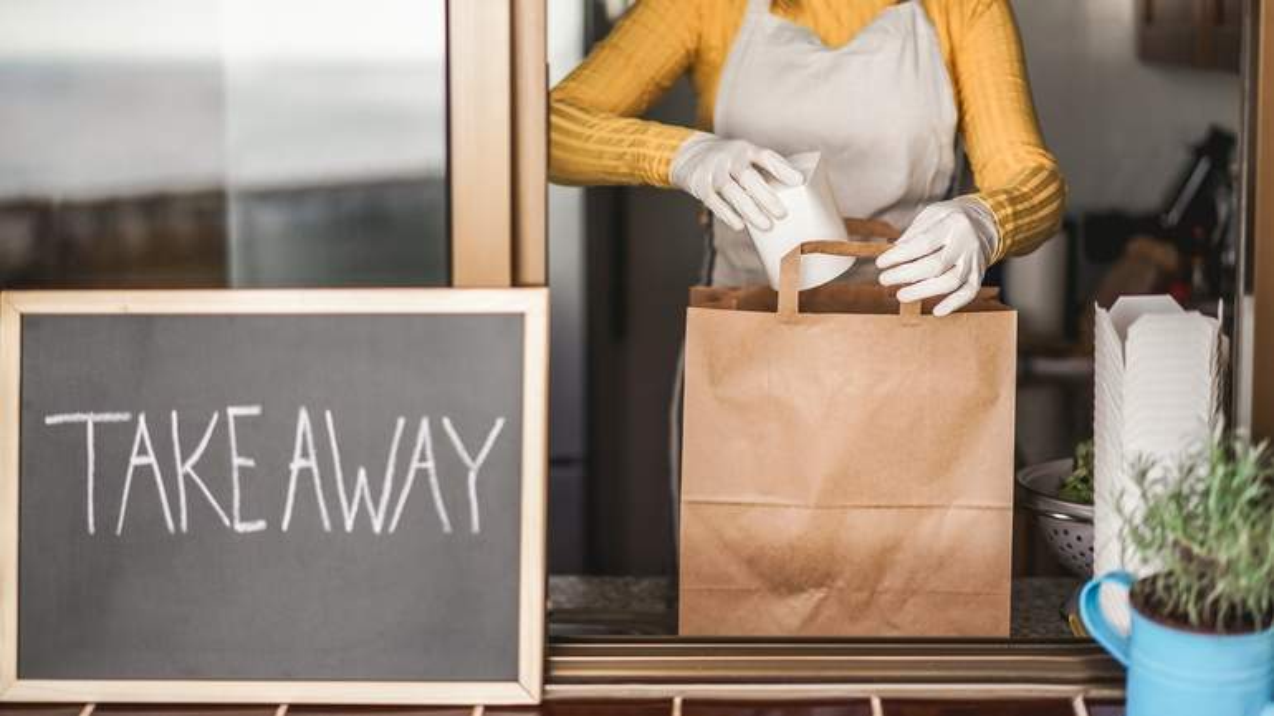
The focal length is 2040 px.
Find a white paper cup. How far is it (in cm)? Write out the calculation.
Position in the image: (803, 225)
Edges: (801, 290), (809, 152)
Size in the image = √((809 - 801)² + (290 - 152)²) = 138 px
Physical size ≈ 13.4 cm
Depth = focal length · physical size / size in the image = 2040 · 13.4 / 138 = 198.1 cm
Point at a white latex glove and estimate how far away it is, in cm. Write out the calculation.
Position in the image: (733, 179)
Edges: (675, 156), (786, 210)
Size in the image = √((786 - 675)² + (210 - 156)²) = 123 px
Physical size ≈ 12.4 cm
Depth = focal length · physical size / size in the image = 2040 · 12.4 / 123 = 205.7 cm
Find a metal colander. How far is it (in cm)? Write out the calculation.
Position in the image: (1058, 515)
Edges: (1033, 465), (1087, 576)
Size in the image = √((1087 - 1033)² + (576 - 465)²) = 123 px
Physical size ≈ 12.8 cm
Depth = focal length · physical size / size in the image = 2040 · 12.8 / 123 = 212.3 cm
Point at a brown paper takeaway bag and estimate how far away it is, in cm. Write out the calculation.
Position in the image: (846, 460)
Edges: (816, 242), (872, 635)
Size in the image = √((872 - 816)² + (635 - 242)²) = 397 px
Physical size ≈ 36.9 cm
Depth = focal length · physical size / size in the image = 2040 · 36.9 / 397 = 189.6 cm
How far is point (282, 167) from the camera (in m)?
2.542
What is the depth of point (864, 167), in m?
2.435
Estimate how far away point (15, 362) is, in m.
1.732
